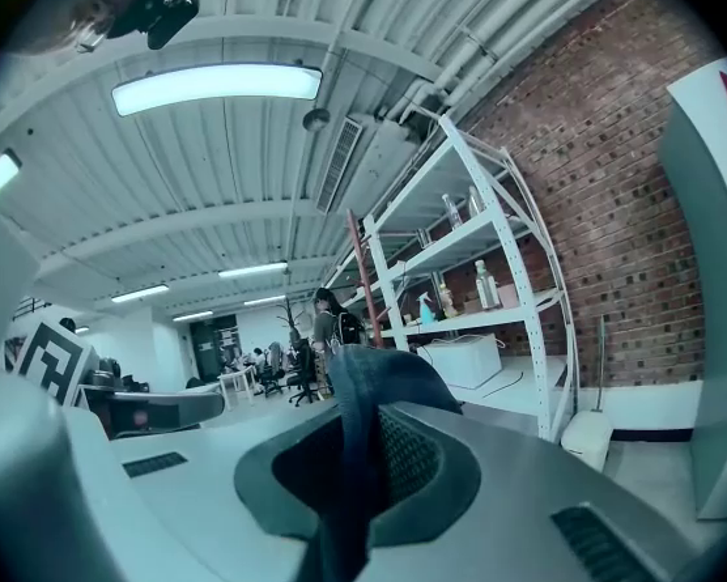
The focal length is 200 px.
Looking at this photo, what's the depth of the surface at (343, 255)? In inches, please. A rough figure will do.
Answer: 153 in
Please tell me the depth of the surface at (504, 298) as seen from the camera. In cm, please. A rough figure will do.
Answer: 74 cm
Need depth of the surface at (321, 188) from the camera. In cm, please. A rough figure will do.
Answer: 210 cm
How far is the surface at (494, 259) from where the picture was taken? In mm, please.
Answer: 1314 mm
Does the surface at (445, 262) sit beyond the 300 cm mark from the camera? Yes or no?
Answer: no
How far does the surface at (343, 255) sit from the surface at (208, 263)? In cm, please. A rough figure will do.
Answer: 266 cm
